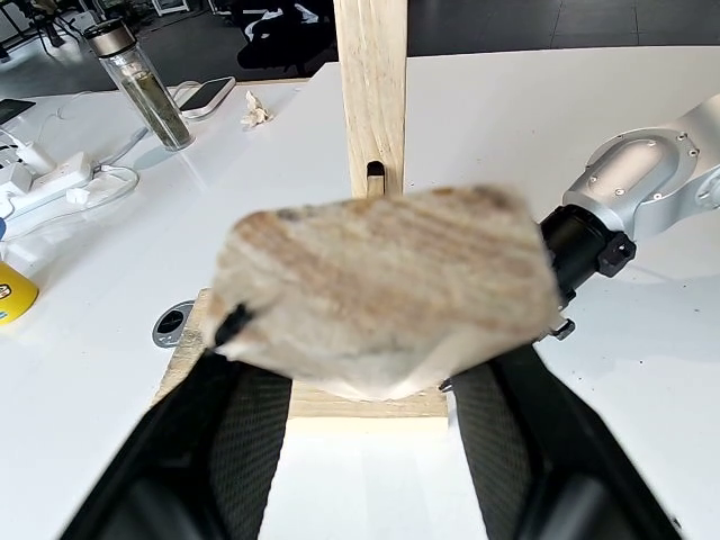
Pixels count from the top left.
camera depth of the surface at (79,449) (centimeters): 28.5
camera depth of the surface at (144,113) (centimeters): 57.2
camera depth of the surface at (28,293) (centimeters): 41.2
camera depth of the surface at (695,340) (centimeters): 25.5
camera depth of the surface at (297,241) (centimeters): 6.7
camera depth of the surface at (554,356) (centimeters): 26.5
